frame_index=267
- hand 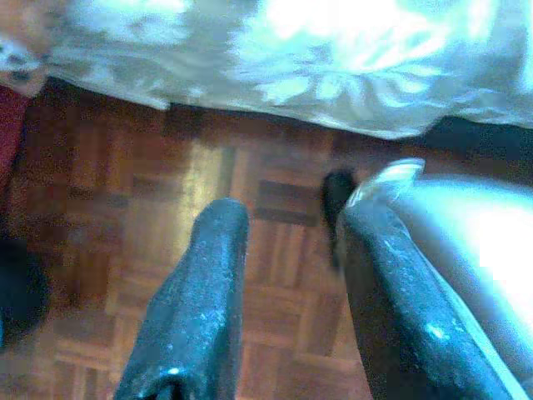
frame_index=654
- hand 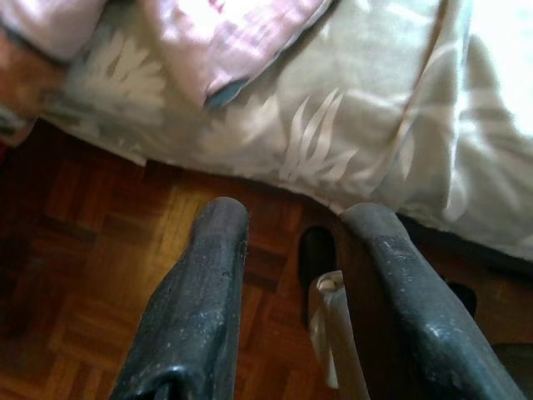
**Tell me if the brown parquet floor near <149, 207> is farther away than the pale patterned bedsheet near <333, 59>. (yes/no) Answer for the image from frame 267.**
Yes

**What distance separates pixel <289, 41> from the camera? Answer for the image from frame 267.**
Pixel <289, 41> sits about 27.7 cm away.

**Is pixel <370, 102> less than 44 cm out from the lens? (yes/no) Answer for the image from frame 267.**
Yes

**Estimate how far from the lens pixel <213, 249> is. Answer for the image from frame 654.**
Somewhere near 7.1 cm.

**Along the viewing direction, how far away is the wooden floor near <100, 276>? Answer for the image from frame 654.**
Approximately 69.9 cm.

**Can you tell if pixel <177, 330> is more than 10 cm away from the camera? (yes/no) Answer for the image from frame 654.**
No

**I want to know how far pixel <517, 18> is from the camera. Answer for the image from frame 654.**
Approximately 23.9 cm.

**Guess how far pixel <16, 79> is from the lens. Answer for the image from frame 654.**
Roughly 23.0 cm from the viewpoint.

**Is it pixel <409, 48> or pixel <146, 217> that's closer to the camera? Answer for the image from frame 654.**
The closer one is pixel <409, 48>.

